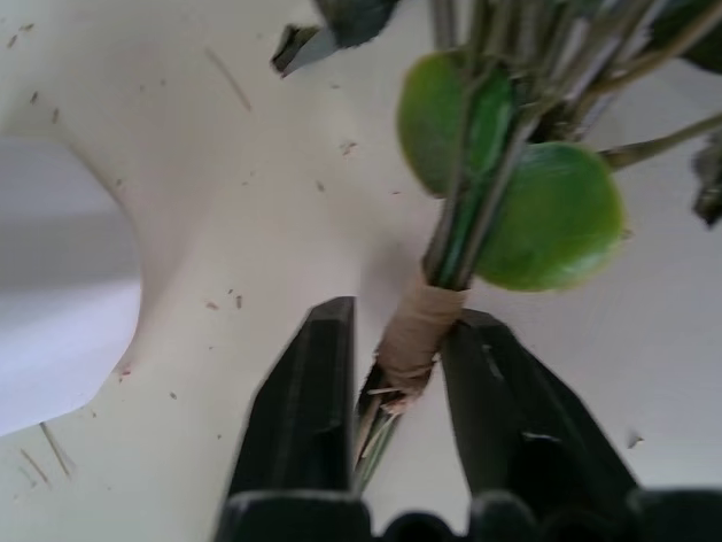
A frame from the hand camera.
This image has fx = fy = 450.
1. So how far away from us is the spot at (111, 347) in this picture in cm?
The depth is 12.8 cm.
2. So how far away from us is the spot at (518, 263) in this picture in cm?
The depth is 7.8 cm.
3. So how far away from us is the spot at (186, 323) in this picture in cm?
The depth is 13.7 cm.
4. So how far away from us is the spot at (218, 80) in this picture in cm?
The depth is 12.1 cm.
